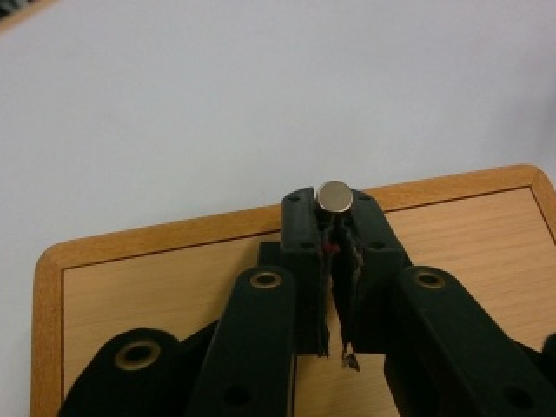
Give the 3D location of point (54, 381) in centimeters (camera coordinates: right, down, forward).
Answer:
(-7.2, 5.6, 12.3)

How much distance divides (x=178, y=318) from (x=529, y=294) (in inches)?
4.80

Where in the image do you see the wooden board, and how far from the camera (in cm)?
(476, 252), 13.7 cm

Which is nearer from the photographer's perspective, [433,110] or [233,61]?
[433,110]

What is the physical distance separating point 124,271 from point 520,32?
28.7 centimetres

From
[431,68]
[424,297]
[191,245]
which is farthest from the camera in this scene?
[431,68]

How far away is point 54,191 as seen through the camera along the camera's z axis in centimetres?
18.9

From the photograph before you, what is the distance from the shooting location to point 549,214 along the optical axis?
144 mm

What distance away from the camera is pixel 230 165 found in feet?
0.638

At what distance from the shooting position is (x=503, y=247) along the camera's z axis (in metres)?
0.138

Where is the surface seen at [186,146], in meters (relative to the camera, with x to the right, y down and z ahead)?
(-0.048, -0.033, 0.203)

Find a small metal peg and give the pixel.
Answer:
(334, 198)

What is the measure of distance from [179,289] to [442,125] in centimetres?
16.1

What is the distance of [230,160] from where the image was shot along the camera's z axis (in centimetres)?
19.6

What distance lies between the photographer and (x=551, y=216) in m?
0.143

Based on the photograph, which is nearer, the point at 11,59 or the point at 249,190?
the point at 249,190

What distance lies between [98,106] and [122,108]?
1.5cm

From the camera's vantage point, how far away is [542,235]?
0.140m

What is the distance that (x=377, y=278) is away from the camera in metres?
0.073
